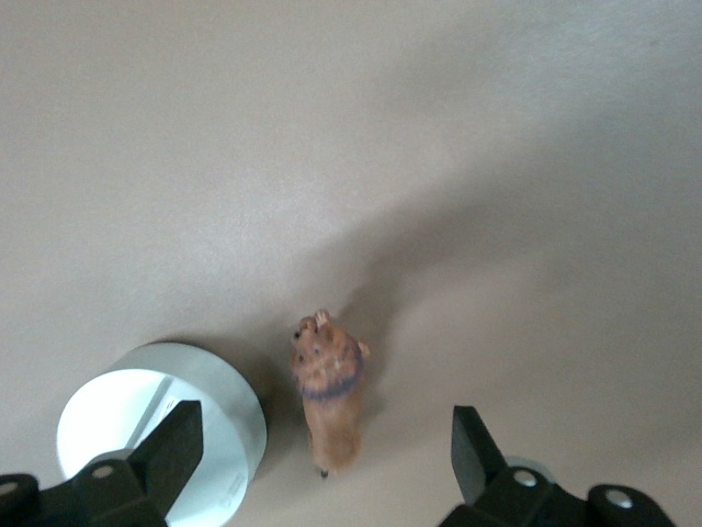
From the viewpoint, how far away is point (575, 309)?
240 mm

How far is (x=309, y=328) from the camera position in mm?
191

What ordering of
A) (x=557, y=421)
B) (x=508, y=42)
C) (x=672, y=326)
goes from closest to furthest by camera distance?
(x=508, y=42)
(x=672, y=326)
(x=557, y=421)

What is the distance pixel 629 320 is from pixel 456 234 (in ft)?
0.361

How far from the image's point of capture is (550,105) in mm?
216

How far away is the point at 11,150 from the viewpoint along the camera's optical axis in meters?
0.246

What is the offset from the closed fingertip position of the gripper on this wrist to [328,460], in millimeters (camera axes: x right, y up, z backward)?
(-3, -38, -57)

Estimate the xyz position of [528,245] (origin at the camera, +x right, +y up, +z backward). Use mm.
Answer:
(96, 13, -234)

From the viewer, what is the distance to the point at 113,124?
237 mm

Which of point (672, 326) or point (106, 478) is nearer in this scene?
point (106, 478)

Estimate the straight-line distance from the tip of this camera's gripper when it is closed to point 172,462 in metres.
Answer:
0.058

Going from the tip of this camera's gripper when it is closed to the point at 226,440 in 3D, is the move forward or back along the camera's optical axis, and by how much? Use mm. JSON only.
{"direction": "forward", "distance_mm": 76}

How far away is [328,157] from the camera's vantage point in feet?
0.760

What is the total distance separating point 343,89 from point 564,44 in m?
0.112

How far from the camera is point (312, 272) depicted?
0.815 ft

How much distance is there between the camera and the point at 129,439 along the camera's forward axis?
9.42 inches

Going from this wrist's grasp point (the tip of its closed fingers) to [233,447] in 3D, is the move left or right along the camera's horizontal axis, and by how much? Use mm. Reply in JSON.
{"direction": "left", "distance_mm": 59}

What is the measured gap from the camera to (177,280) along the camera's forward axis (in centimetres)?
25.7

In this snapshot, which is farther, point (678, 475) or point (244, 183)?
point (678, 475)

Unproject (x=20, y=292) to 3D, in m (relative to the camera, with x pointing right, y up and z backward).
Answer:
(-0.213, -0.016, -0.268)

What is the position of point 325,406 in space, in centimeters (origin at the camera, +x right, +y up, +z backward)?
(-1.4, -6.4, -19.7)

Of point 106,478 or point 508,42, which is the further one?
point 508,42

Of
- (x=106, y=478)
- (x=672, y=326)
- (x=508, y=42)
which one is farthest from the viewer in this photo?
(x=672, y=326)

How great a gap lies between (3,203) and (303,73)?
7.80 inches

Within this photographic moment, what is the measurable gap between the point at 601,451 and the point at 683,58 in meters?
0.222

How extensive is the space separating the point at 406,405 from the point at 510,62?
0.202 meters

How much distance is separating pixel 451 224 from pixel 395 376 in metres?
0.098
